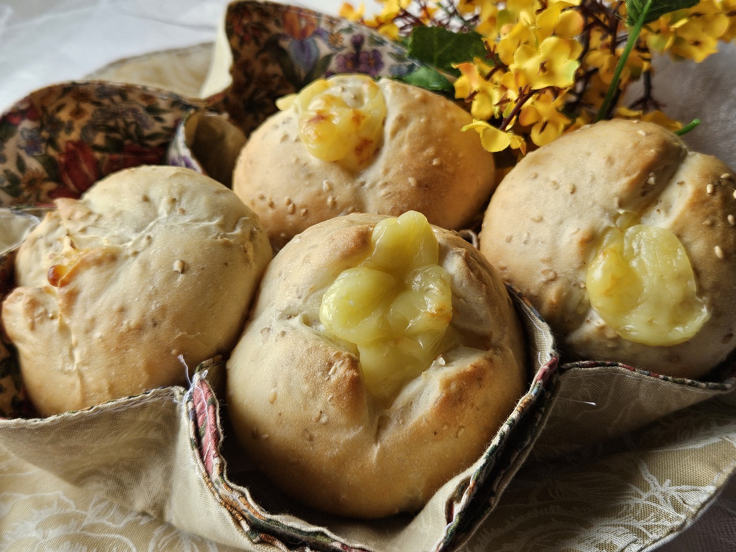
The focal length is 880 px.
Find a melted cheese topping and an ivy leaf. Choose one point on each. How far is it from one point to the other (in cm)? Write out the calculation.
Melted cheese topping: at (393, 305), depth ≈ 26.1 cm
Ivy leaf: at (444, 47), depth ≈ 36.5 cm
Offset across the image ≈ 10.6 cm
Depth offset = 36.5 − 26.1 = 10.4 cm
Total distance = √(offset across the image² + depth offset²) = √(10.6² + 10.4²) = 14.8 cm
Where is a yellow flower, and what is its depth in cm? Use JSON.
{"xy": [547, 63], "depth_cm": 30.1}
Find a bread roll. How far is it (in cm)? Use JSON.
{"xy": [333, 379], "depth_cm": 25.7}
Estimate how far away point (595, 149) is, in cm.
29.6
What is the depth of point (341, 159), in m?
0.32
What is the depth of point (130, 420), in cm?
27.1
